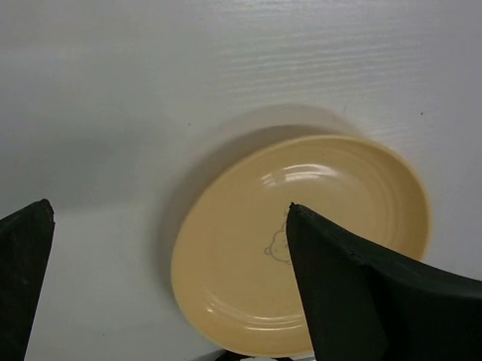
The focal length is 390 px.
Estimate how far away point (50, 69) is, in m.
0.23
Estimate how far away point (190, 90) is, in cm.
24.8
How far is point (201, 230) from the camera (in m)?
0.28
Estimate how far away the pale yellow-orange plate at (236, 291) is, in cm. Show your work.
Actual span ≈ 19.3 cm
Edges: (193, 324), (394, 154)
Span in the image = √((394 - 193)² + (324 - 154)²) = 263 px
Distance from the camera = focal length · actual span / span in the image = 390 · 19.3 / 263 = 28.6 cm
